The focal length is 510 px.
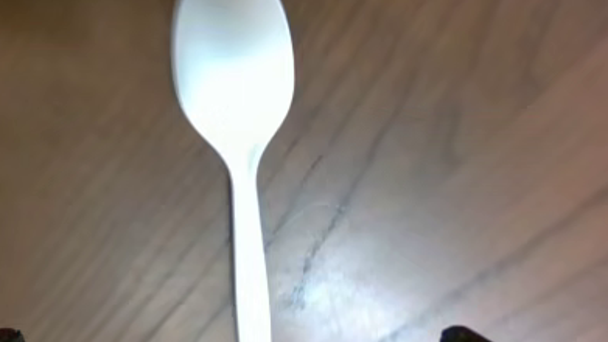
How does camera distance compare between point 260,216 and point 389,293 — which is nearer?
point 260,216

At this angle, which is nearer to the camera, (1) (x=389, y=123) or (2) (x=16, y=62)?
(2) (x=16, y=62)

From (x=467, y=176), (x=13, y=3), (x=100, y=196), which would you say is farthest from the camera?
(x=467, y=176)

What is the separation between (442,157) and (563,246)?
6.4 cm

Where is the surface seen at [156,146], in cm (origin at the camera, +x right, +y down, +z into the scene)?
(-4.9, -0.8, 16.3)

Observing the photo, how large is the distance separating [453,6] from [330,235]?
0.086 m

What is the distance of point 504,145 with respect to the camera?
18.9 cm

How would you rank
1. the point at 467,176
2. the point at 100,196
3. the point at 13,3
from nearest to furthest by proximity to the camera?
the point at 13,3 → the point at 100,196 → the point at 467,176

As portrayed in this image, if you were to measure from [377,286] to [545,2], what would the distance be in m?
0.112

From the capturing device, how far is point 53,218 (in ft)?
0.532

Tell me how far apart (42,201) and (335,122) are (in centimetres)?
10.3

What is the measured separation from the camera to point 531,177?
0.196 m

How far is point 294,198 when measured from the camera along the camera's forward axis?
0.179 metres

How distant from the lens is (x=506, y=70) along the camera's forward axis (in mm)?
181

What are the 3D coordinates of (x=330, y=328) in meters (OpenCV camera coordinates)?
(0.010, 0.062, 0.199)

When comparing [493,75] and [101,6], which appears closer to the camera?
[101,6]

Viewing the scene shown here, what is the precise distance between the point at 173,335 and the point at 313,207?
0.237 ft

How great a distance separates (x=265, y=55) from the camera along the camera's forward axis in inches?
6.28

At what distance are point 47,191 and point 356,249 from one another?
0.367 ft

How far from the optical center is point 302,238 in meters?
0.184

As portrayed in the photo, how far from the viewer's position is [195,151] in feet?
0.545

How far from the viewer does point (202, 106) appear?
0.161m

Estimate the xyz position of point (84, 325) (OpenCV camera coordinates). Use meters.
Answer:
(-0.082, 0.058, 0.177)
